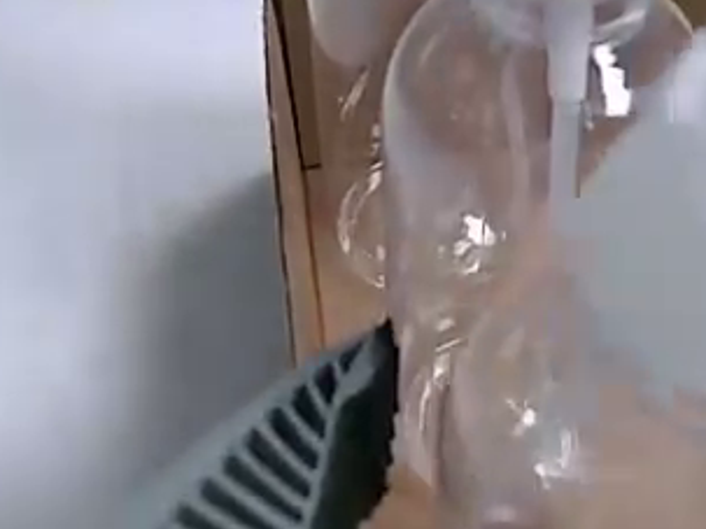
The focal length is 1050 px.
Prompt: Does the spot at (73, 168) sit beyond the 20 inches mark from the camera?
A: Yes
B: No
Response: B

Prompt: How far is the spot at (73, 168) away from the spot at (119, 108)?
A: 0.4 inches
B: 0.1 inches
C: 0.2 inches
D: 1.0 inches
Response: D

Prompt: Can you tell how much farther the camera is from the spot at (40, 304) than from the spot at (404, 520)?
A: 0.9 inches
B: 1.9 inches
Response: B

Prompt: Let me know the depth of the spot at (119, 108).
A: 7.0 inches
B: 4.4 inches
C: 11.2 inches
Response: C

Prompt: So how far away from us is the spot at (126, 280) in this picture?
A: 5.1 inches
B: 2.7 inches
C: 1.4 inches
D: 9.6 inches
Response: D

